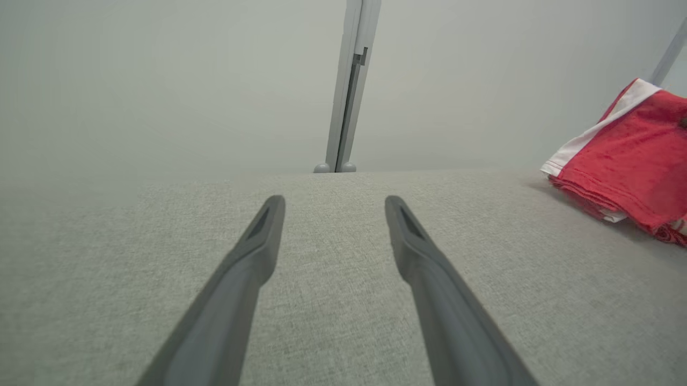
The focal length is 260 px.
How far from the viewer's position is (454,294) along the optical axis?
6.4 centimetres

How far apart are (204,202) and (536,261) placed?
0.978 ft

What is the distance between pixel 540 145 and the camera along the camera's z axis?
2.811ft

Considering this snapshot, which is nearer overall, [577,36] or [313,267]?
[313,267]

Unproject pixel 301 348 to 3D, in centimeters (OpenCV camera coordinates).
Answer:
(-2.1, 8.7, 13.4)

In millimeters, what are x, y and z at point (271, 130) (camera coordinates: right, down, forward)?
(-154, -110, 562)

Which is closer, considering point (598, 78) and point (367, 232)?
point (367, 232)

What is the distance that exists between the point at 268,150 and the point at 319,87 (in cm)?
17.5

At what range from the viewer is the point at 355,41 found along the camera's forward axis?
53.7 cm

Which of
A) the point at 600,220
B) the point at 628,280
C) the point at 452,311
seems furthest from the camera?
the point at 600,220

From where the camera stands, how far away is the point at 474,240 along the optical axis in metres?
0.235

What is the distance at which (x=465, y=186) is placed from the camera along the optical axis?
1.135 feet

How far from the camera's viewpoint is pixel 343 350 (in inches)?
5.33

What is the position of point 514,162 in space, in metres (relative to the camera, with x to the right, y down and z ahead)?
(0.559, -0.061, 0.848)

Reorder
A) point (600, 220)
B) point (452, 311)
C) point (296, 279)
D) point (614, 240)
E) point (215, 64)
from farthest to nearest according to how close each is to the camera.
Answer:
point (215, 64) > point (600, 220) > point (614, 240) > point (296, 279) > point (452, 311)

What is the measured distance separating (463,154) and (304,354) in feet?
2.511

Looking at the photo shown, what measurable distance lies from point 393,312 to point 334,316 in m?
0.037

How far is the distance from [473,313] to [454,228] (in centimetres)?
20.5

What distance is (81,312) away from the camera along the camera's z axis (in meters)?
0.133

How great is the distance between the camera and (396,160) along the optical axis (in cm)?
71.3

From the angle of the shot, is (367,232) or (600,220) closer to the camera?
(367,232)

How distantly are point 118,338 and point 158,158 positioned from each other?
0.487 m

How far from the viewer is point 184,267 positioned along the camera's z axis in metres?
0.169
